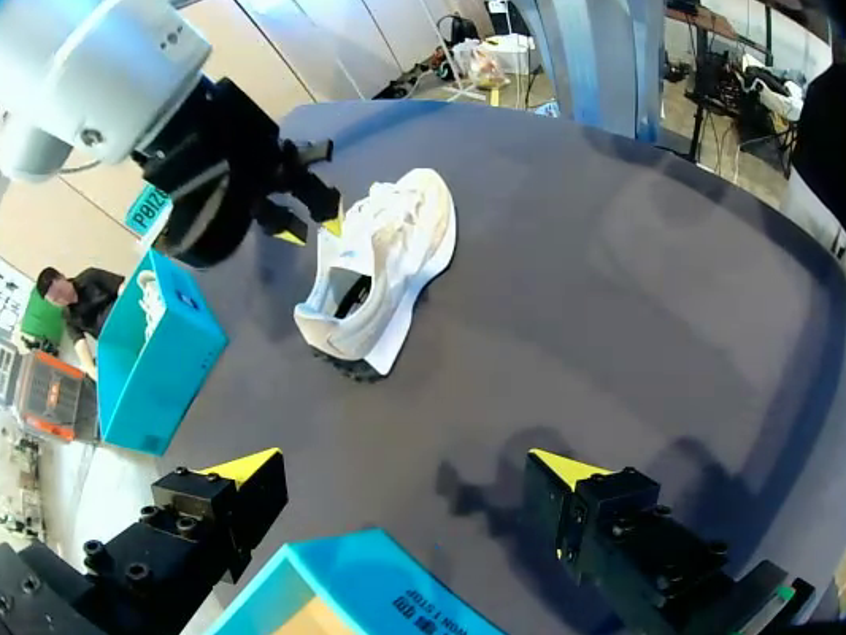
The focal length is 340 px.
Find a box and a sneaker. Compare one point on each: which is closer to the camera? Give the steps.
Box: at (361, 607), depth ≈ 17.4 cm
Sneaker: at (378, 265), depth ≈ 33.0 cm
Comparison: 17.4 < 33.0
Closer: box
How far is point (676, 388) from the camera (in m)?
0.25
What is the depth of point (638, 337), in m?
0.28
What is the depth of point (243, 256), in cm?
63.3
